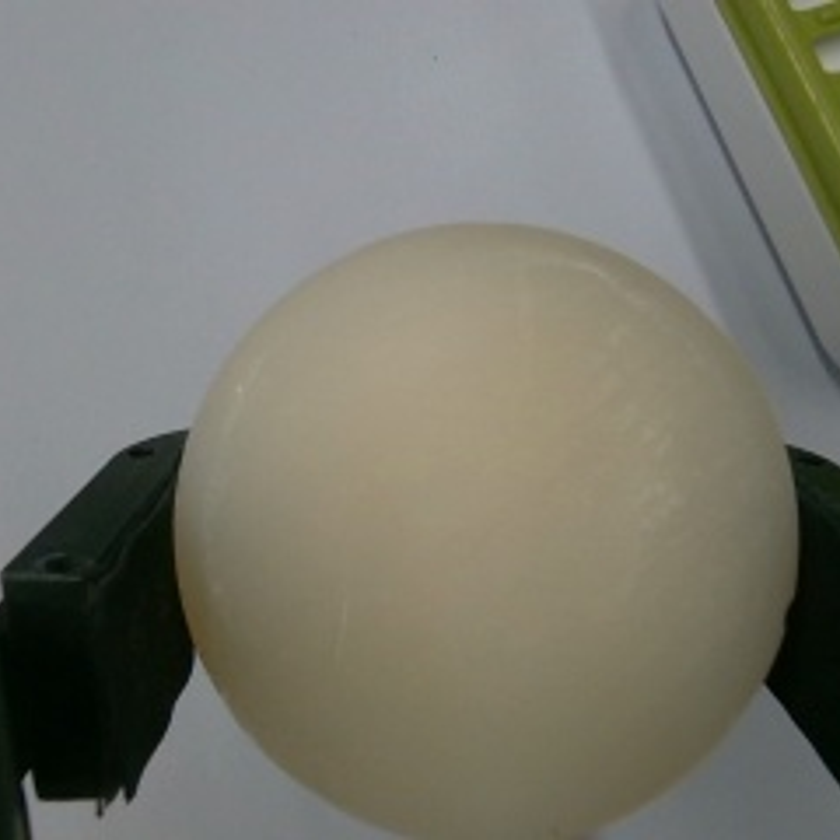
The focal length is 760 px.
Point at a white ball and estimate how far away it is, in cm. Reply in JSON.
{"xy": [488, 502], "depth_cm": 7.1}
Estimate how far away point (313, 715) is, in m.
0.07
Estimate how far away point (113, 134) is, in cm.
19.3
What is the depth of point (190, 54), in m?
0.20
